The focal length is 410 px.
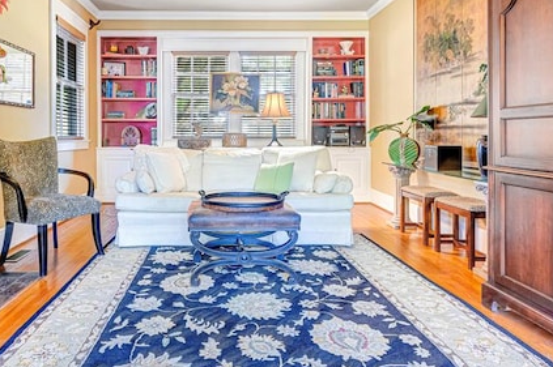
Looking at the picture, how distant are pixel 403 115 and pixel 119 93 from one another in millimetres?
3824

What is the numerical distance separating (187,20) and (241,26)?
768mm

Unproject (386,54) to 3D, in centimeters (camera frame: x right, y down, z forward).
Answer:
(141, -169, 541)

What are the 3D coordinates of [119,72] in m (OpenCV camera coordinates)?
(-2.26, -1.60, 5.59)

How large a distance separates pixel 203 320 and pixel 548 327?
5.35 ft

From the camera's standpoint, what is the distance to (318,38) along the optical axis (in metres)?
5.88

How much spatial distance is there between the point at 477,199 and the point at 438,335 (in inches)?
69.1

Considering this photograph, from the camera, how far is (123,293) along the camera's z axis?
249cm

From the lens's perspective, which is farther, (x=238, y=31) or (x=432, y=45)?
(x=238, y=31)

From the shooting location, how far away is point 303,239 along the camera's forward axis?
3.65m

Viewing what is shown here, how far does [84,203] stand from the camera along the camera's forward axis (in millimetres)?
3035

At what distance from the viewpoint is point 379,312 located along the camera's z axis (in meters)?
2.37

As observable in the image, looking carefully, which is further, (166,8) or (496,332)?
(166,8)

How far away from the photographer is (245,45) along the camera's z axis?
5.73 meters

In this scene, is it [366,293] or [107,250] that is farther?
[107,250]

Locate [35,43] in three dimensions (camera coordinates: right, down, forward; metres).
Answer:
(-2.31, -1.34, 3.62)

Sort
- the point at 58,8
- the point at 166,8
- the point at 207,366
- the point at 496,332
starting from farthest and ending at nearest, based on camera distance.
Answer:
the point at 166,8 → the point at 58,8 → the point at 496,332 → the point at 207,366

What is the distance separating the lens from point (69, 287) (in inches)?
99.4

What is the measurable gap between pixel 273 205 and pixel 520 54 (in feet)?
5.24

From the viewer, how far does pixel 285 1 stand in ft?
17.1

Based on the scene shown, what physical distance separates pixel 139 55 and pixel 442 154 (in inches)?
163

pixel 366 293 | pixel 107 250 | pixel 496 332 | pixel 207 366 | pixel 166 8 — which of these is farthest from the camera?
pixel 166 8

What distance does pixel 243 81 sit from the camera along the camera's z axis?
580 cm
